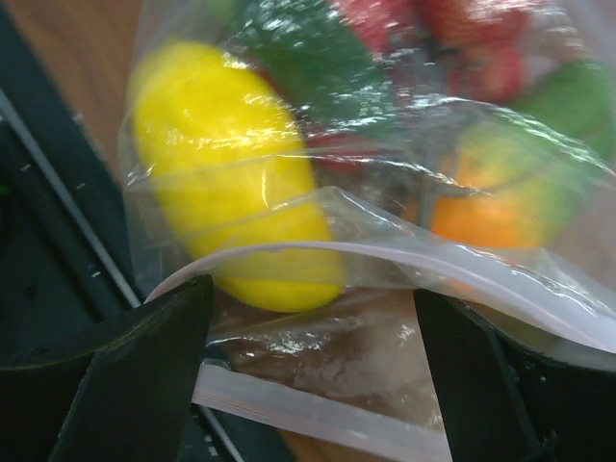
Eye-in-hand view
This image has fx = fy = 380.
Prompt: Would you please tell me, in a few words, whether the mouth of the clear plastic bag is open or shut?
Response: It is open.

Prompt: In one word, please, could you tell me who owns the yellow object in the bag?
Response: Unknown

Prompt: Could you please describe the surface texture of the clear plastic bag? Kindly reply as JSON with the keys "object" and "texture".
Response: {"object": "clear plastic bag", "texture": "wrinkled and shiny"}

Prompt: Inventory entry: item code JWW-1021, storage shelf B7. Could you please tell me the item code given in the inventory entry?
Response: The item code is JWW-1021.

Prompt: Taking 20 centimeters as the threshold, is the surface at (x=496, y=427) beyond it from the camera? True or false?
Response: False.

